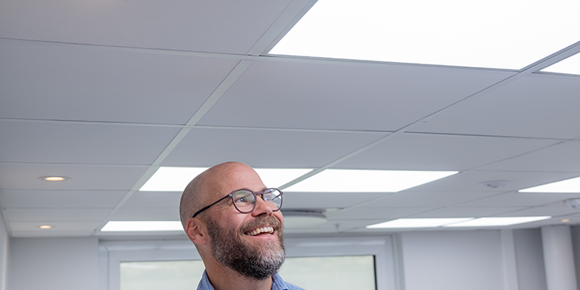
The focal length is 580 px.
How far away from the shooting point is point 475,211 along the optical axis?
4.78m

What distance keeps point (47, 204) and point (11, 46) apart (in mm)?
2453

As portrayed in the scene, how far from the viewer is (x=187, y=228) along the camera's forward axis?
4.50 feet

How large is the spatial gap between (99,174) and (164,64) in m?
1.49

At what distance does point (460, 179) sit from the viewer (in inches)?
129

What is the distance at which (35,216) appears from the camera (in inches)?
156

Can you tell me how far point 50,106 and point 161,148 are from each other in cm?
63

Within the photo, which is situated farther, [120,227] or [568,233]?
[568,233]

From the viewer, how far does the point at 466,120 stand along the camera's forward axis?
2.07 m

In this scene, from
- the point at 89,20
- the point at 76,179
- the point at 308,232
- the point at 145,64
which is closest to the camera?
the point at 89,20

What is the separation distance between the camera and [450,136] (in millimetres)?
2304

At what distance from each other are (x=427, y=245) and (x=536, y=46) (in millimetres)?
5268

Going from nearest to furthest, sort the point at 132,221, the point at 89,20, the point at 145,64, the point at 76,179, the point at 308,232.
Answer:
the point at 89,20 → the point at 145,64 → the point at 76,179 → the point at 132,221 → the point at 308,232

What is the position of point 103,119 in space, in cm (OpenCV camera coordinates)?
(-62, -8, 191)

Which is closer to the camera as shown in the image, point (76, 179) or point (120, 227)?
point (76, 179)

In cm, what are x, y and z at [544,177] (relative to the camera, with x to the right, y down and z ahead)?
(145, 19, 331)

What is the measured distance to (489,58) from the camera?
1505 millimetres

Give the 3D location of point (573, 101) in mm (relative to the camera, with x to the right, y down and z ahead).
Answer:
(918, -142, 1885)

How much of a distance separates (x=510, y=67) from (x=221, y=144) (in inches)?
44.8

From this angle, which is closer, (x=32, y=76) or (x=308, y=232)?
(x=32, y=76)

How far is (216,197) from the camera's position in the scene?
52.4 inches

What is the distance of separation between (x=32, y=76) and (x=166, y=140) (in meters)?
0.75

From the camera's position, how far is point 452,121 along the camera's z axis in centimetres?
209
